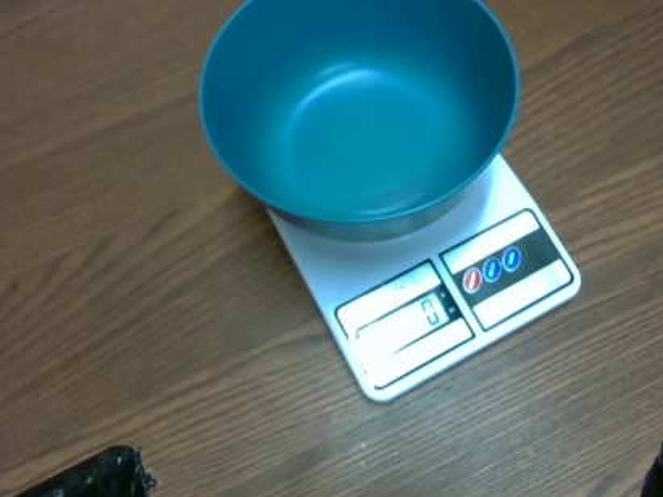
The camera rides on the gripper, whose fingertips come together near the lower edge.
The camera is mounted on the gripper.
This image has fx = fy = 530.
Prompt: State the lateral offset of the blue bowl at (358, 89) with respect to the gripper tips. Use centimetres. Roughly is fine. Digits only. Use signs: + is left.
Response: +3

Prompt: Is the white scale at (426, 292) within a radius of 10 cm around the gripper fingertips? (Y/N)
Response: N.

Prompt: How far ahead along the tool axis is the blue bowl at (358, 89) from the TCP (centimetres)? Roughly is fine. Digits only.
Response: 30

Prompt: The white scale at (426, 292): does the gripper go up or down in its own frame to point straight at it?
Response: down

